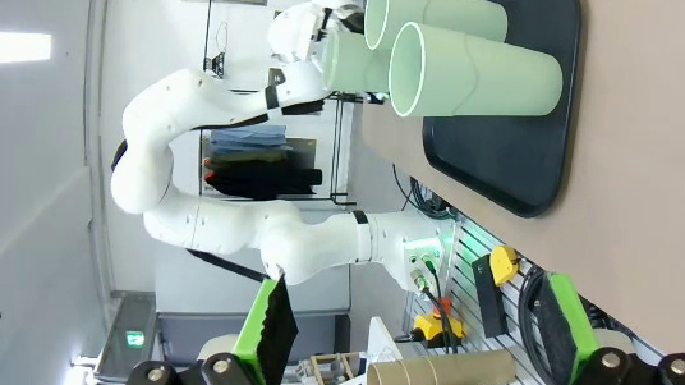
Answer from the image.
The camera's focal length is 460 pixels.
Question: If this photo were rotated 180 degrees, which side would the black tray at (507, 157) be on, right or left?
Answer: Left

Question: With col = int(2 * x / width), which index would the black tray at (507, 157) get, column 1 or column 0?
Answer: Column 1

